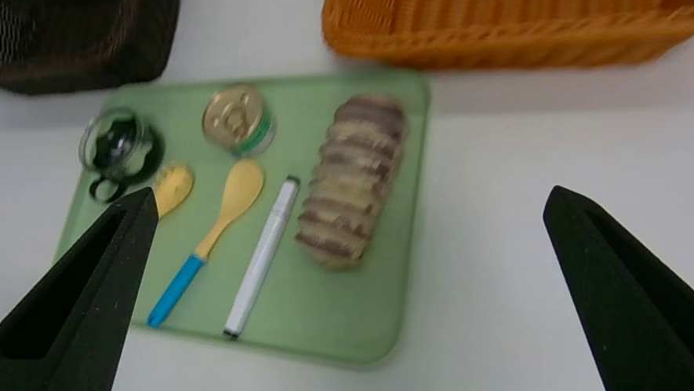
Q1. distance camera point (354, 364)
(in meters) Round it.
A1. 0.39 m.

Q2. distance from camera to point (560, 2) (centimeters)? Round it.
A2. The depth is 48 cm.

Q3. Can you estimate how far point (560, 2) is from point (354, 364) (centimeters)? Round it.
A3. approx 36 cm

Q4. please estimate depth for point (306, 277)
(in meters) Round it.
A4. Roughly 0.43 m.

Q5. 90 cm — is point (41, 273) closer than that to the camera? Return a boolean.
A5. true

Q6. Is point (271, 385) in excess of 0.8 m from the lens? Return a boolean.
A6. false

